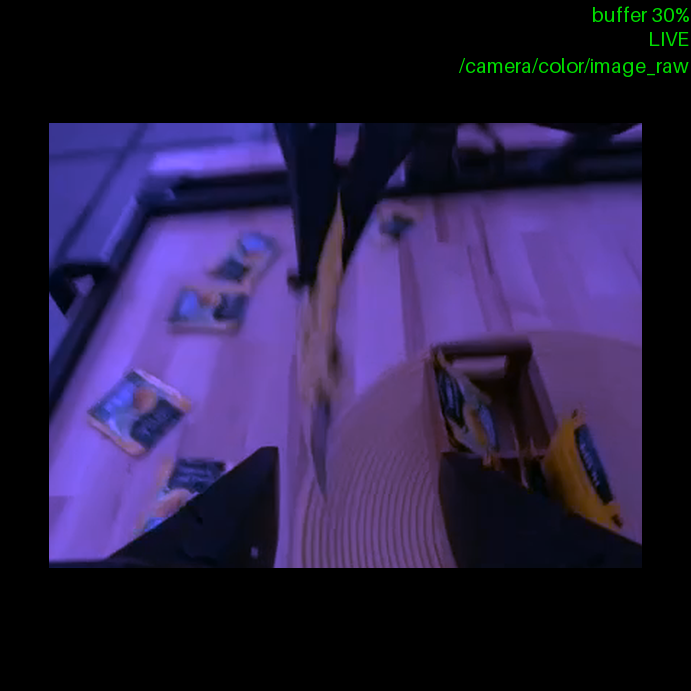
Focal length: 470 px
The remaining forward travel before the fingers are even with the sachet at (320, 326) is 2.6 cm.
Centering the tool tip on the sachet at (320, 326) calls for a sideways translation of 1.1 cm to the left.
